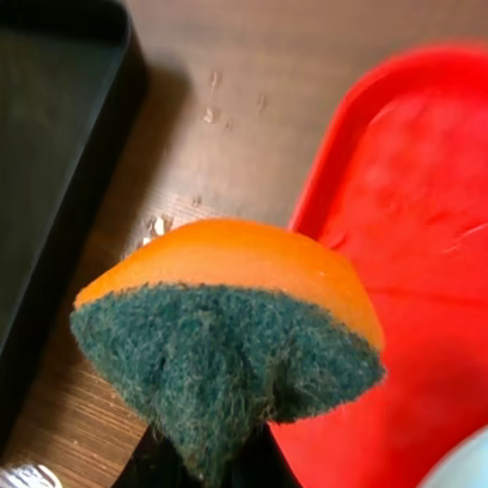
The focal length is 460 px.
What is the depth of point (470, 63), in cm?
20.4
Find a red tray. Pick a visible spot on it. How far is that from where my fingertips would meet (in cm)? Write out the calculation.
Where the fingertips would meet: pixel (206, 416), depth ≈ 9.5 cm
Red tray: pixel (481, 197), depth ≈ 20.2 cm
Ahead = object depth - fingertip depth = 20.2 - 9.5 = 10.7 cm
Right of the fingertips ≈ 12.1 cm
Down from the fingertips ≈ -5.9 cm
Total distance = √(ahead² + right² + down²) = √(10.7² + 12.1² + (-5.9)²) = 17.2 cm
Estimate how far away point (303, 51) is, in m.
0.241
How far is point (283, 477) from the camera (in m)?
0.062
